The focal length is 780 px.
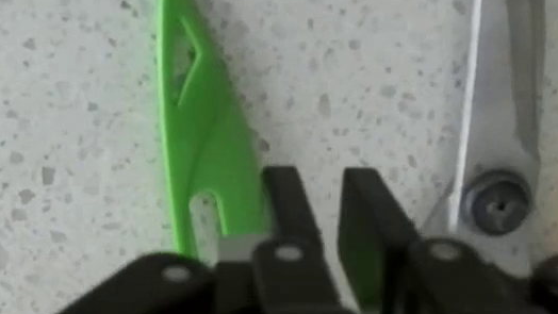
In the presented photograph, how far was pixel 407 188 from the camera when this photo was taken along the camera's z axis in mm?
227

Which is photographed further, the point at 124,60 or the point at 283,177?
the point at 124,60

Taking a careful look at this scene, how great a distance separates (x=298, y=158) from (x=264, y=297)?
0.337 ft

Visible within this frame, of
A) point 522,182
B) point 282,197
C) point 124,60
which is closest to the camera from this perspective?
point 282,197

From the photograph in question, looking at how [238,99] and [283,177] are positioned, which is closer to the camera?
[283,177]

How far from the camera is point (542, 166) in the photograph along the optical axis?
0.23 metres

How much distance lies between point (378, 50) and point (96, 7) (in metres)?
0.07

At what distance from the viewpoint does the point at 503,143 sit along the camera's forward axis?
21.8 centimetres

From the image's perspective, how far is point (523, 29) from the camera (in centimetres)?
21.1

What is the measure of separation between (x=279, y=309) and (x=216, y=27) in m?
0.11

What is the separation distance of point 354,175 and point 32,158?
0.279ft

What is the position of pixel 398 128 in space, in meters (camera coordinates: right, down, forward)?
(0.032, -0.008, 0.220)

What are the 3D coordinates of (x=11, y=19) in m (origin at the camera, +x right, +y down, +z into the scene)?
(-0.066, -0.034, 0.186)

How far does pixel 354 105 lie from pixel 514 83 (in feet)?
0.14

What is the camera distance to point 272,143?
213 millimetres

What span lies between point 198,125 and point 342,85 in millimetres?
40

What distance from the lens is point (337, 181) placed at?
0.22 m

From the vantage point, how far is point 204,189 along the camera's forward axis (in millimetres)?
209

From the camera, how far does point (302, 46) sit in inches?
8.08

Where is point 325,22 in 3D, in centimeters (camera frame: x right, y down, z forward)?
(1.1, -3.5, 20.5)

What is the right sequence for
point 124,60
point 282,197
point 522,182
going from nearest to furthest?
point 282,197 → point 124,60 → point 522,182

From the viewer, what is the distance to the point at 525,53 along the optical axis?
0.21 m
